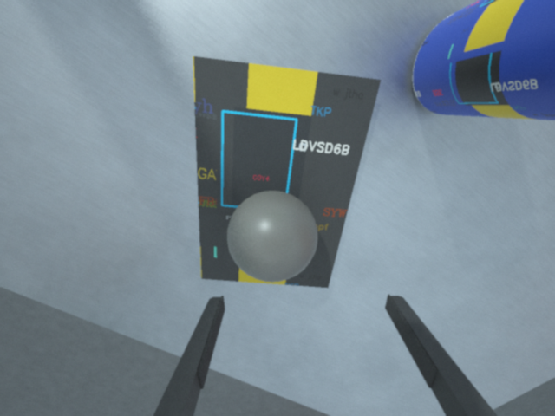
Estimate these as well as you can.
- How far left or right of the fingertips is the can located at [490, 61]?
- 3.5 inches to the right, approximately.
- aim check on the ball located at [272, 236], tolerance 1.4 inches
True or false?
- true
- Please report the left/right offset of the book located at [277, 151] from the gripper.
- 0.5 inches to the left, approximately.
